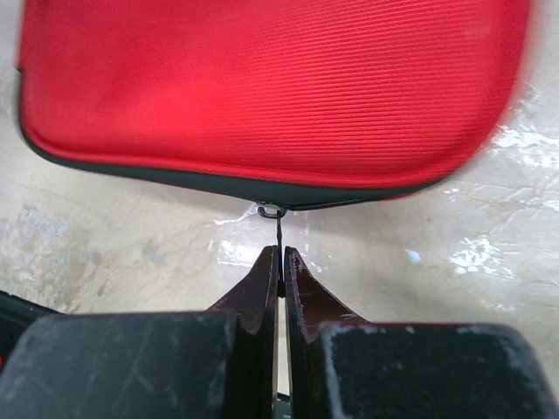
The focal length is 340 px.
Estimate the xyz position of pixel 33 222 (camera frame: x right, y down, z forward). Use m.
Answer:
(-0.221, 0.006, 0.296)

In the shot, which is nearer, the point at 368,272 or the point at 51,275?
the point at 368,272

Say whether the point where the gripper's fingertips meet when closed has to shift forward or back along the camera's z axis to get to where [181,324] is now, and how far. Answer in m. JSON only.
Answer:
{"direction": "back", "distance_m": 0.116}

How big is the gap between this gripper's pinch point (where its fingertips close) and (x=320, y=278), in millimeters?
75

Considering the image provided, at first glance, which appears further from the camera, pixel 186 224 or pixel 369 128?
pixel 186 224

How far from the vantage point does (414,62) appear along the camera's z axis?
17.6 centimetres

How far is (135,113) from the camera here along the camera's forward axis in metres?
0.224

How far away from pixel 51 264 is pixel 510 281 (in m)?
0.340

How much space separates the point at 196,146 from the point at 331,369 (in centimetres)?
19.4

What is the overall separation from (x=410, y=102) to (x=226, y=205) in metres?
0.132

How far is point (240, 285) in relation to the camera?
0.100 m

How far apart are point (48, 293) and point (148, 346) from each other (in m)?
0.328

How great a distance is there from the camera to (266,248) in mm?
141

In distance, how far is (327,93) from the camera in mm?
183

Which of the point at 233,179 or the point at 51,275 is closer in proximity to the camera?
the point at 233,179

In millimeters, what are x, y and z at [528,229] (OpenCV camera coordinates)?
(129, 8, 181)

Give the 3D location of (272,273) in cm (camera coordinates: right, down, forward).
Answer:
(-0.5, 1.9, 10.9)

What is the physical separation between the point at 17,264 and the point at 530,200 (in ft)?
1.293

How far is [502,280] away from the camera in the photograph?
18.5 centimetres

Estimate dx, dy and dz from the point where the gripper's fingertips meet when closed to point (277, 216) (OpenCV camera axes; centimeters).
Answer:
(-0.4, -1.7, 6.9)

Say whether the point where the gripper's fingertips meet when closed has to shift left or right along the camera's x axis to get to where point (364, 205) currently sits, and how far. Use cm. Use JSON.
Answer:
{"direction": "right", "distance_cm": 4.9}

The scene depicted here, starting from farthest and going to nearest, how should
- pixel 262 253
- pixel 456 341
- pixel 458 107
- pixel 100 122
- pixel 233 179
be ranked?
pixel 100 122 → pixel 233 179 → pixel 458 107 → pixel 262 253 → pixel 456 341

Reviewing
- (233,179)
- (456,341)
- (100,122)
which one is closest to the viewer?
(456,341)

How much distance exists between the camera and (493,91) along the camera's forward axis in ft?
0.576

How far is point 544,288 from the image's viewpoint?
0.587ft

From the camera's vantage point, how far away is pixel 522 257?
0.597 ft

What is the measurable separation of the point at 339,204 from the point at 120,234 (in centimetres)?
17.2
